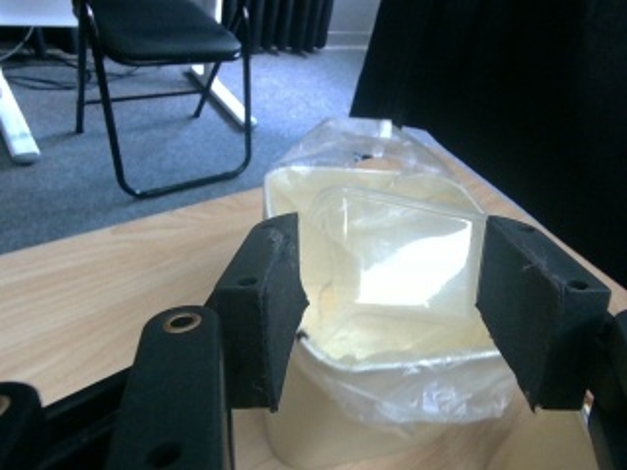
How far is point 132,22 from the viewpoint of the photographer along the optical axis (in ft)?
3.772

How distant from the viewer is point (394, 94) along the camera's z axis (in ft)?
4.718

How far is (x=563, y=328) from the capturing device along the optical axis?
72 millimetres

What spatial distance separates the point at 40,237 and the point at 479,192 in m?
1.079

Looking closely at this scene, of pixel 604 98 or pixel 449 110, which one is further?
pixel 449 110

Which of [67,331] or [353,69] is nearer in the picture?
[67,331]

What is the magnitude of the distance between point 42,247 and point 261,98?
1.649m

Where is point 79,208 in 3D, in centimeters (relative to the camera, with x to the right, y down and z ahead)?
(-64.5, -7.4, 123.2)

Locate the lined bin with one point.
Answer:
[383, 284]

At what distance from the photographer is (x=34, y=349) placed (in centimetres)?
31.5

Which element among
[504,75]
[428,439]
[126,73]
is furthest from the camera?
[126,73]

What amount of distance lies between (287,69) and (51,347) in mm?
2107

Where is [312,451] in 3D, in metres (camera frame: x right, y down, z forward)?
(0.000, 0.135, 0.265)

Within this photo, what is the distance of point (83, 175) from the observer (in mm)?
1330

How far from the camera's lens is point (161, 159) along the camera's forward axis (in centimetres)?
145.4

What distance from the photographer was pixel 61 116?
1.521 m

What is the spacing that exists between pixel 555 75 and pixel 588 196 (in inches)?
13.46

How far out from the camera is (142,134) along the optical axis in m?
1.532
